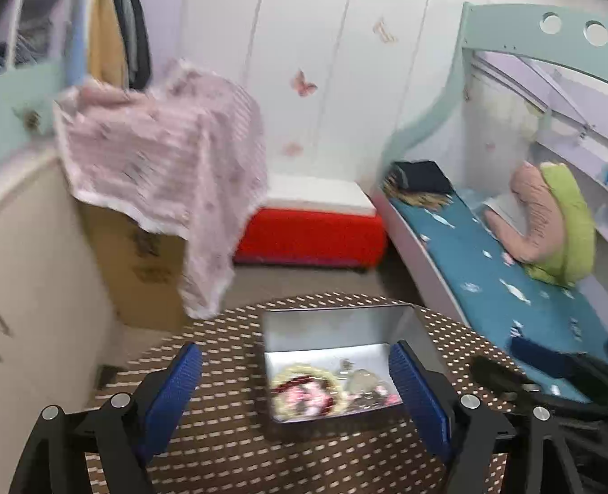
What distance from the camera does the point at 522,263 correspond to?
1094 millimetres

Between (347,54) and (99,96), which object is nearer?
(99,96)

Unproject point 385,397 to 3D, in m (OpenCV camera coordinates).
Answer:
(0.075, 0.136, 0.219)

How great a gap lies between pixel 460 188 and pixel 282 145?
116.6cm

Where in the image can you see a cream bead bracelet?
(297, 370)

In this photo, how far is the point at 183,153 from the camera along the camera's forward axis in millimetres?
586

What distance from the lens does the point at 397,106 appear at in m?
1.30

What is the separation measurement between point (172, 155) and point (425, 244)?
38.14 inches

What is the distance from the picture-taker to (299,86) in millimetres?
1202

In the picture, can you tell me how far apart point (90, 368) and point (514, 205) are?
2.10 m

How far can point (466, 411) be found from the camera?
62 millimetres

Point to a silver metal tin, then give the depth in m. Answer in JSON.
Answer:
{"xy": [337, 330], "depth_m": 0.255}

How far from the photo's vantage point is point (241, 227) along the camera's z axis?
1034 mm

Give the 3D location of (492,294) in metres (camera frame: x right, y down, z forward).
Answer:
(0.712, 0.163, 0.860)

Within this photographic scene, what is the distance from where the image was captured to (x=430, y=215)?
1.27m

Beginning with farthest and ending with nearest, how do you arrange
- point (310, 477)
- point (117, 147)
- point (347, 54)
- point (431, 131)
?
point (431, 131) → point (347, 54) → point (117, 147) → point (310, 477)

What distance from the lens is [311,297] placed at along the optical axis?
33.0cm

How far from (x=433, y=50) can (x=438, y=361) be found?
1.57 meters

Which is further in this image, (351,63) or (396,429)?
(351,63)
